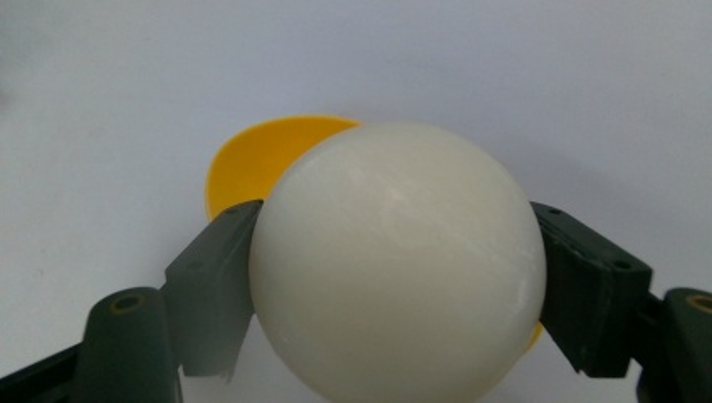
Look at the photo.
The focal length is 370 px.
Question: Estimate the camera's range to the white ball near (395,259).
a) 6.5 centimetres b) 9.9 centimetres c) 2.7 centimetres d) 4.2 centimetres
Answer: a

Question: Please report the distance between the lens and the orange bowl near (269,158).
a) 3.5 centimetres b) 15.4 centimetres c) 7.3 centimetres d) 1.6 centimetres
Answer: b

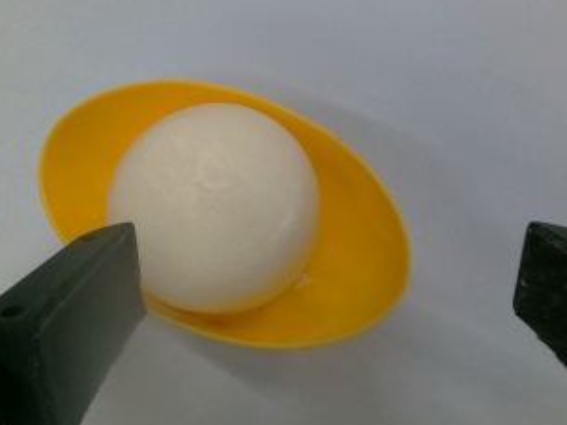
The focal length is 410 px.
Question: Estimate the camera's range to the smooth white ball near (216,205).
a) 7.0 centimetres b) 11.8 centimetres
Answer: b

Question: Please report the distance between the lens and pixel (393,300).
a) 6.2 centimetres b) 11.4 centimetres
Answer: b

